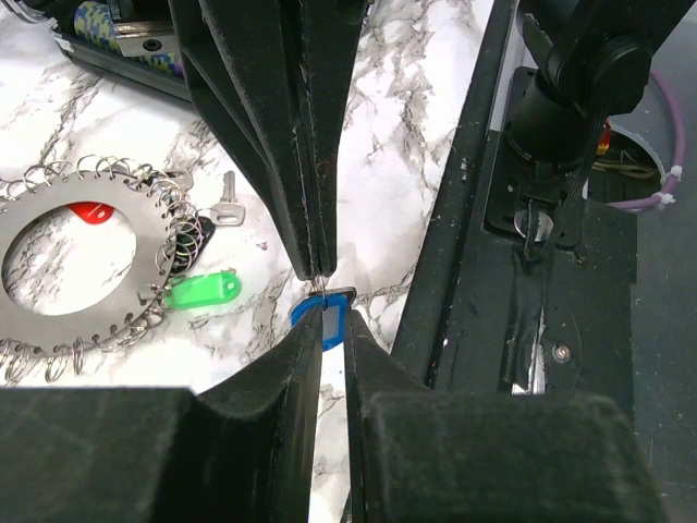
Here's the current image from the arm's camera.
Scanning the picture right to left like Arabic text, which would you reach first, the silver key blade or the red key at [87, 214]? the silver key blade
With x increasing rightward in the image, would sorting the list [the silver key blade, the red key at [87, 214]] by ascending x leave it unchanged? no
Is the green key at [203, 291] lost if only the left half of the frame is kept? no
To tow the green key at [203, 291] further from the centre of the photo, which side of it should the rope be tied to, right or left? left
